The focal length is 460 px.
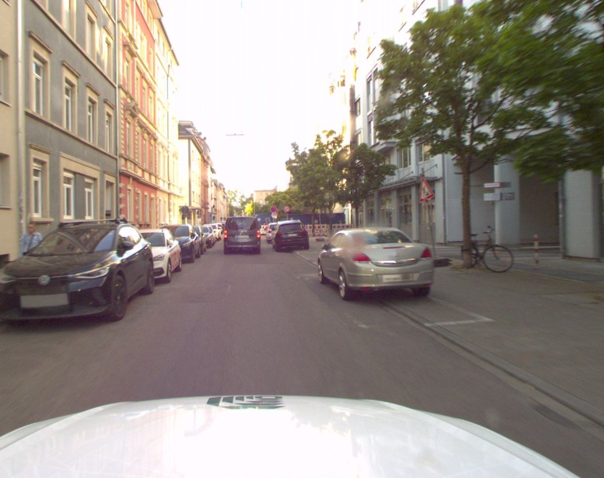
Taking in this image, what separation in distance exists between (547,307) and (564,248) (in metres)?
9.32

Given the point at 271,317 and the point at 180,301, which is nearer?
the point at 271,317

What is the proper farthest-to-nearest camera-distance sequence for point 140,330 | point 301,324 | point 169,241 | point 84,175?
point 84,175
point 169,241
point 301,324
point 140,330

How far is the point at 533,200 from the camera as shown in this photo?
24.8 metres

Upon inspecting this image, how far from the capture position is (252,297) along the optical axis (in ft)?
30.8

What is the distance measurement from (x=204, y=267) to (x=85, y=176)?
23.2 feet

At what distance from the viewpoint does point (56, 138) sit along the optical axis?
15.1 metres

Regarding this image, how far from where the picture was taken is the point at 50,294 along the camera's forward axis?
6.39 meters

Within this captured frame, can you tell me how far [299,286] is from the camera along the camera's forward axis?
11287mm

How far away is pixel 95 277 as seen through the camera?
671 centimetres

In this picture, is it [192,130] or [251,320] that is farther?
[192,130]

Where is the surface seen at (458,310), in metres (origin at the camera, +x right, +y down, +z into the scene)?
(2.47, 1.16, 8.11)

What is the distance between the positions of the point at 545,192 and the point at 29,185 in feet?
76.7

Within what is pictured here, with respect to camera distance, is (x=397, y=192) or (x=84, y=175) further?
(x=397, y=192)

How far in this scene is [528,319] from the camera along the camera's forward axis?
7.32 metres

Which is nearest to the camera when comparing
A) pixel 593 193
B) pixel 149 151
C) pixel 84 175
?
pixel 593 193

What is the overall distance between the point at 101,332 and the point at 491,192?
21946 mm

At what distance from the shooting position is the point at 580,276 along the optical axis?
11601mm

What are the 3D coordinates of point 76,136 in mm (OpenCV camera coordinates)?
(-8797, -3893, 16640)

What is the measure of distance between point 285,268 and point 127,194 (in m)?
12.9

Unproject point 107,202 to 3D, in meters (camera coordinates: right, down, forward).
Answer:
(-9.91, -1.82, 22.04)

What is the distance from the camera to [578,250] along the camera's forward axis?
51.6ft

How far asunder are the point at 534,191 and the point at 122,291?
2272cm
